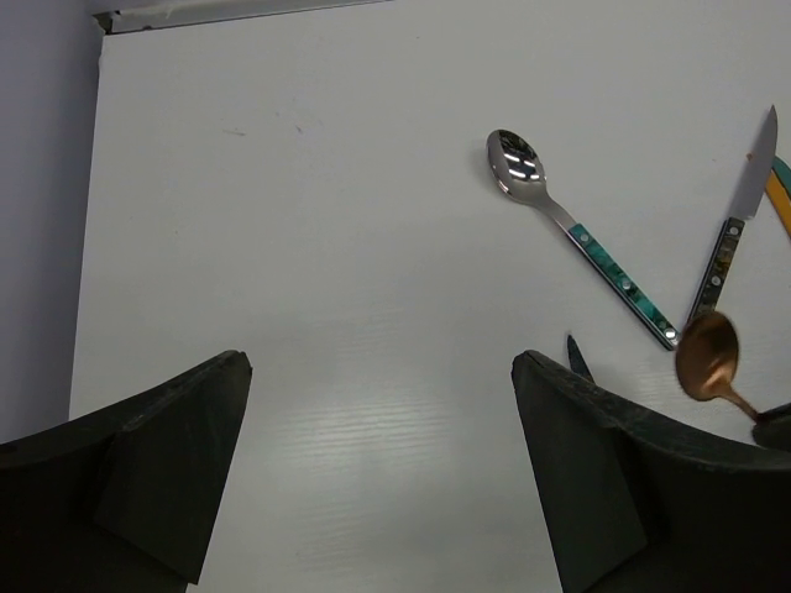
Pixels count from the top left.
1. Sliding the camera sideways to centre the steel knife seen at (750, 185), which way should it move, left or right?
right
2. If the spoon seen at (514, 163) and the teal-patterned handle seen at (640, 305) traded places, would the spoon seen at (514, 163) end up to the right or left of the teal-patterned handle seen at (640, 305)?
right
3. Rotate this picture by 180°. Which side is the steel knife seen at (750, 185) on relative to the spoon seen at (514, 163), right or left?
left
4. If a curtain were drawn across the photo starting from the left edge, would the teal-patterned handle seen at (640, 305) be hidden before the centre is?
no
